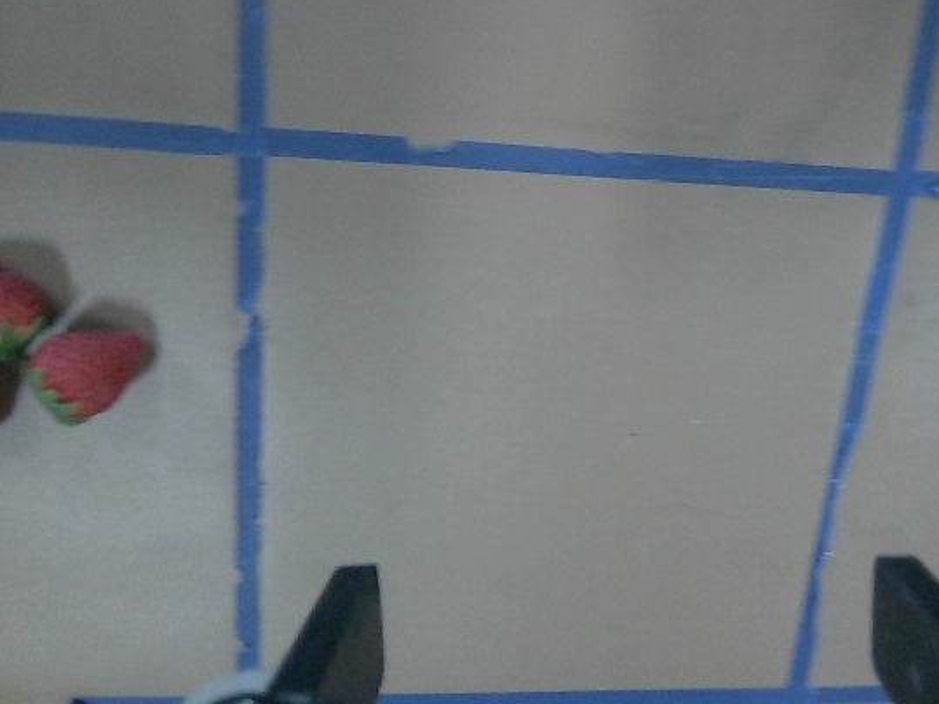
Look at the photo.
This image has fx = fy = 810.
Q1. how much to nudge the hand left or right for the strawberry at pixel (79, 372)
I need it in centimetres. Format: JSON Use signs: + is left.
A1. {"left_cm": 17.5}

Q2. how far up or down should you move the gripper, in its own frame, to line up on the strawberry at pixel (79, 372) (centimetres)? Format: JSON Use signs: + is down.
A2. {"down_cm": -1.8}

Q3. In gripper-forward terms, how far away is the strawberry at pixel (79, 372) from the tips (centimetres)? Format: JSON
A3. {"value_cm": 11.2}

